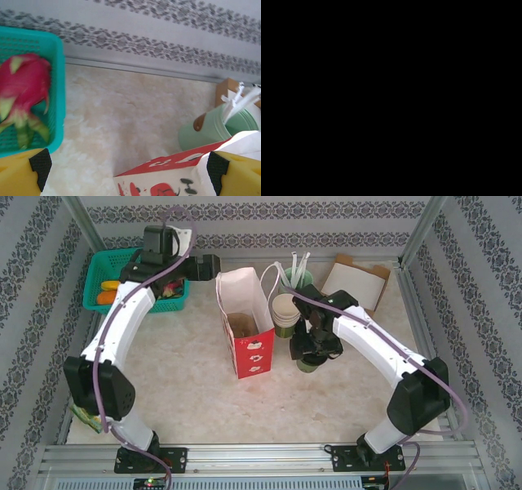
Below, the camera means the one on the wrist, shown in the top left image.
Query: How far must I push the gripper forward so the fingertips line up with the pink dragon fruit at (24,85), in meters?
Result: 0.204 m
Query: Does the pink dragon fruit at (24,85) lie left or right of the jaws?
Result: left
